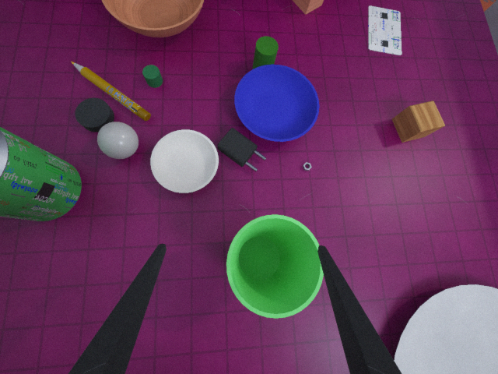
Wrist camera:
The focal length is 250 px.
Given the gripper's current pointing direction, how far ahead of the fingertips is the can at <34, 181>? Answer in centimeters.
Approximately 7.3 cm.
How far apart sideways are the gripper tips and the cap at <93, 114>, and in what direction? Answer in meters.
Estimate: 0.186 m left.
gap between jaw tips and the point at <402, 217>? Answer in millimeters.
The point at <402, 217> is 263 mm away.
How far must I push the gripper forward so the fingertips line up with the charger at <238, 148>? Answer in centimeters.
Estimated 16.9 cm.
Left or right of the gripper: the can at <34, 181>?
It's left for the can at <34, 181>.
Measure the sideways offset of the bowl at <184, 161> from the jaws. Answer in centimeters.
Just about 7.6 cm left.
